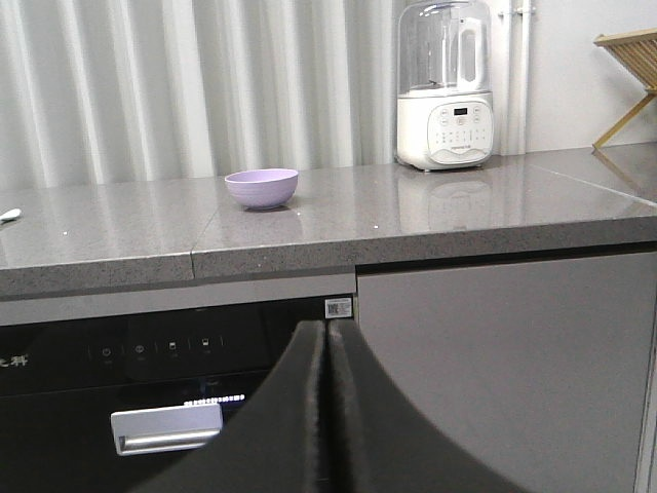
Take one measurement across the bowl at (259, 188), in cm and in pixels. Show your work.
Physical size ≈ 11.5 cm
Opposite edges: (228, 188), (295, 188)
Size in pixels = 295 - 228 = 67 px
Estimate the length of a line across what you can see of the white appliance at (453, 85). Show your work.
Physical size ≈ 21.7 cm
Opposite edges: (398, 85), (489, 85)
Size in pixels = 489 - 398 = 91 px
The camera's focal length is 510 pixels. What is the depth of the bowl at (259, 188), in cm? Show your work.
Depth = focal length * physical size / size in pixels = 510 * 11.5 / 67 = 87.5 cm
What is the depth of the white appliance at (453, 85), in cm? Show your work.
Depth = focal length * physical size / size in pixels = 510 * 21.7 / 91 = 121.6 cm
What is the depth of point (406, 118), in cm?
116.4
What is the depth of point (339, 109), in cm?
128.7
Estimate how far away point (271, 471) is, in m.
0.062
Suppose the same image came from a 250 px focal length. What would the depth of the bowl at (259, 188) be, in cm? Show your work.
Depth = focal length * physical size / size in pixels = 250 * 11.5 / 67 = 42.9 cm
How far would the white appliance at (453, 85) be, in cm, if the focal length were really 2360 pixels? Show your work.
Depth = focal length * physical size / size in pixels = 2360 * 21.7 / 91 = 562.8 cm
